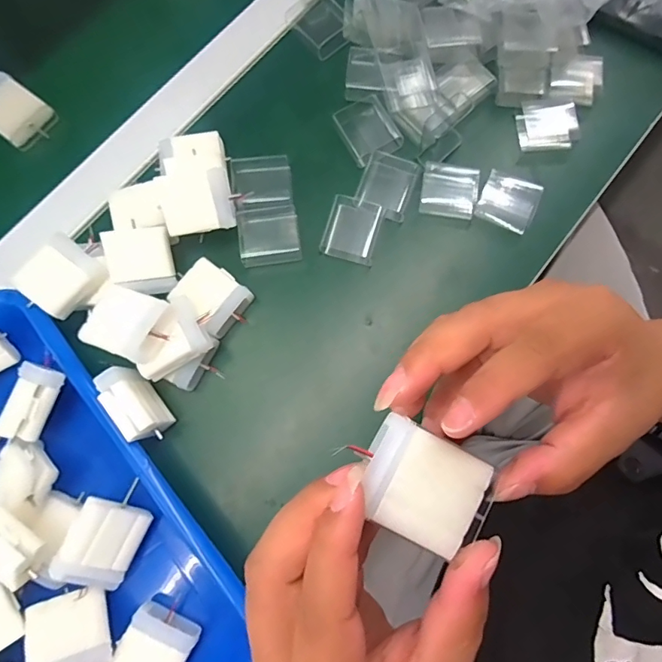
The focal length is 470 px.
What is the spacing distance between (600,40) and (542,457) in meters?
0.40

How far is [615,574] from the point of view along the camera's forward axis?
0.25 meters

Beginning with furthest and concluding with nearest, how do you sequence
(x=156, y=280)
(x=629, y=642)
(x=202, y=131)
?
(x=202, y=131), (x=156, y=280), (x=629, y=642)

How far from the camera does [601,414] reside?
18.3 centimetres

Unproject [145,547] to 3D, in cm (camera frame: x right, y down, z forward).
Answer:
(-12.5, 14.9, 33.7)

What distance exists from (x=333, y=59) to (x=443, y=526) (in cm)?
37.7

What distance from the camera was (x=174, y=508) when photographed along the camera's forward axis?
1.031 ft

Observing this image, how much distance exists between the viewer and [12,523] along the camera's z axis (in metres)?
0.30

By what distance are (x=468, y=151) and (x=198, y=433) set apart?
310 mm

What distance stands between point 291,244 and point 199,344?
0.10 m

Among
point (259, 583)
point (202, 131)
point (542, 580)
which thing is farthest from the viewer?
point (202, 131)

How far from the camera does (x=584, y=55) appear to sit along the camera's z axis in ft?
1.21

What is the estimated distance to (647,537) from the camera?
24.8 centimetres

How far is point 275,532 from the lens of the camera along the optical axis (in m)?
0.18

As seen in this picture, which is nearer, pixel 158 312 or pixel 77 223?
pixel 158 312

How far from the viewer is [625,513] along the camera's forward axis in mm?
268

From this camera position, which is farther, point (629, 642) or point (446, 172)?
point (446, 172)

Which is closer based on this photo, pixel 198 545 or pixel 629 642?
pixel 629 642

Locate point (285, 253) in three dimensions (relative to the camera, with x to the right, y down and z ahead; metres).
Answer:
(-0.034, -0.060, 0.368)

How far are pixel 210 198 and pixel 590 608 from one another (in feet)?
1.16

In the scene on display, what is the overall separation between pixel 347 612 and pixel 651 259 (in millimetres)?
1269

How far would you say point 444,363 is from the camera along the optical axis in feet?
0.58

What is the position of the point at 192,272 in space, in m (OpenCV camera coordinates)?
(-0.099, -0.043, 0.356)
